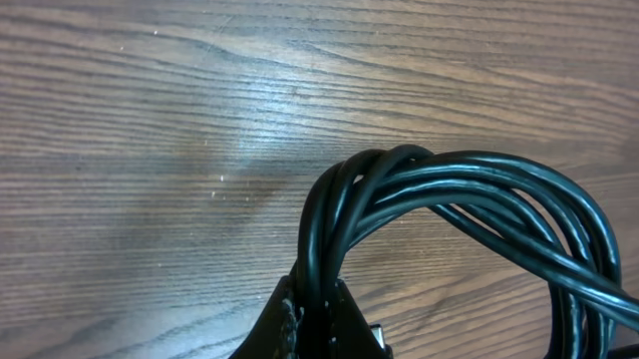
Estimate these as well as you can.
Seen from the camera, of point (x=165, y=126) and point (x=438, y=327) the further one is point (x=438, y=327).
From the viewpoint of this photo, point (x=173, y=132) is 7.3 in away.
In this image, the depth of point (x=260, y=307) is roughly 8.3 in.
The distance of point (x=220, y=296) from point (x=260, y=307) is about 1.1 in.
